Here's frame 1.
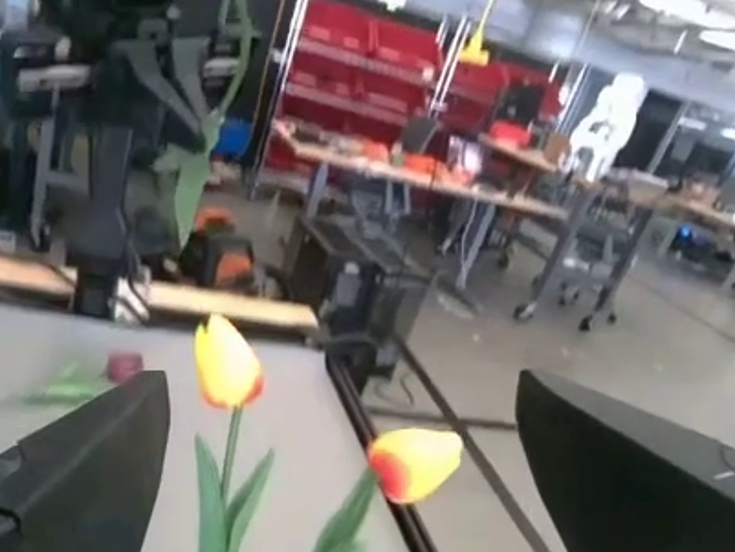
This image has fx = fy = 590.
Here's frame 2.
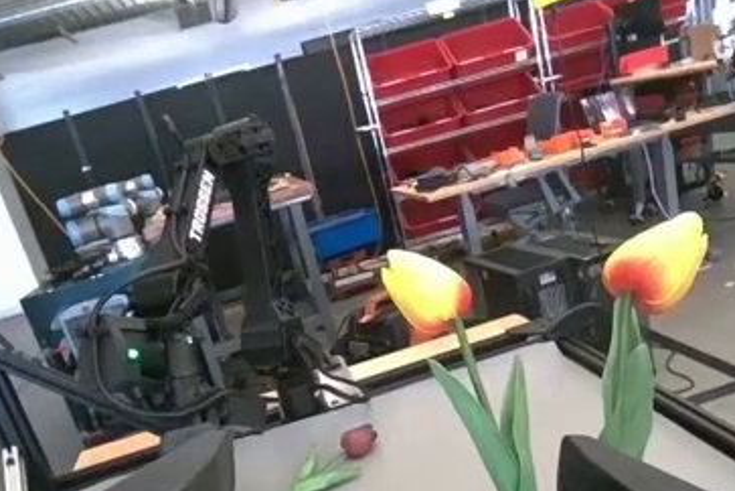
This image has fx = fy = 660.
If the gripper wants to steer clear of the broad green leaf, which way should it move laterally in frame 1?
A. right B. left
A
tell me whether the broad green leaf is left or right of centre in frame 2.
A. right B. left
A
